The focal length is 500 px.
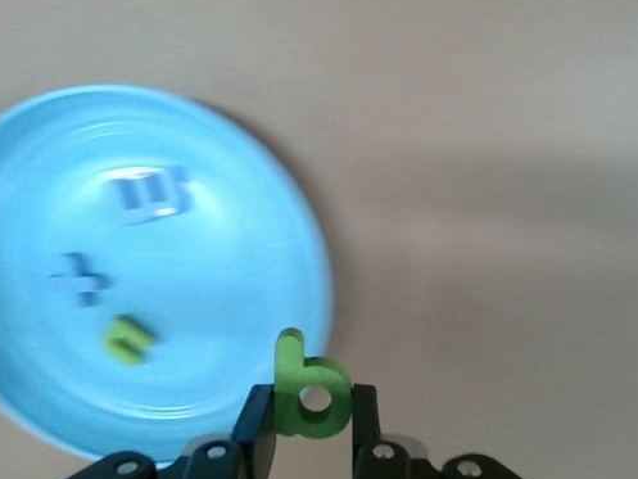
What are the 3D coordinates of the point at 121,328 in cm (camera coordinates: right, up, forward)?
(-10.8, -4.8, 27.6)

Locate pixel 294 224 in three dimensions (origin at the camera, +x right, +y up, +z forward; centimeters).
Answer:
(-1.2, 0.7, 24.2)

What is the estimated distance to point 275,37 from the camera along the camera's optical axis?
0.796 feet

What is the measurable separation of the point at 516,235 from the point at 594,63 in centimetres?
9.0

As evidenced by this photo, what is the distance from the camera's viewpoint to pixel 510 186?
247mm

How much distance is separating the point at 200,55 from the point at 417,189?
12.6cm

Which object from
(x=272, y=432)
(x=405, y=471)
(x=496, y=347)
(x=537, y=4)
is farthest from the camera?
(x=496, y=347)

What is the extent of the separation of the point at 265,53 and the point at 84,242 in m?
0.138

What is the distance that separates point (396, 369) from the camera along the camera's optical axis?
0.903ft

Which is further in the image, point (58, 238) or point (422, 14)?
point (58, 238)

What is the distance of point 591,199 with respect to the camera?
24.4cm

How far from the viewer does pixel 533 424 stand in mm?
275

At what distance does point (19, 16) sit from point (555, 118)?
26.9cm

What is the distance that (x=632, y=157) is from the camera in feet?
0.780

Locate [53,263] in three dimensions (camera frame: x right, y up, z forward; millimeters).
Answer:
(-144, -13, 275)

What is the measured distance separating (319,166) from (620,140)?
0.150 m

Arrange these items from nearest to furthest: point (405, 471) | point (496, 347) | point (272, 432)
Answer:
point (405, 471) < point (272, 432) < point (496, 347)

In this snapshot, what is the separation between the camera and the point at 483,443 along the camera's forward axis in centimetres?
28.1

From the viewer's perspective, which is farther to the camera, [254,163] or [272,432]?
[254,163]

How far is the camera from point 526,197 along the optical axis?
9.74 inches

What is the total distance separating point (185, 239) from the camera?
0.265 metres

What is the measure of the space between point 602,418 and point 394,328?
0.130 m

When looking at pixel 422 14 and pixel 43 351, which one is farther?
pixel 43 351
